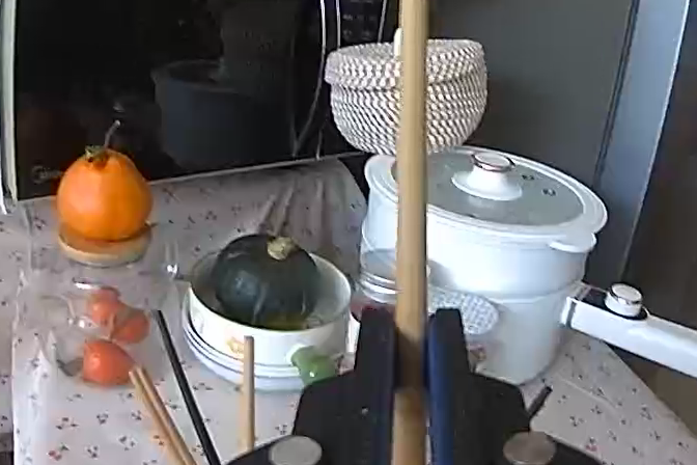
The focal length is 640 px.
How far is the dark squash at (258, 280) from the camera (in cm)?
57.0
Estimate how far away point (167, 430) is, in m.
0.253
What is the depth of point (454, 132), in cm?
63.9
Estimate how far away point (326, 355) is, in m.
0.517
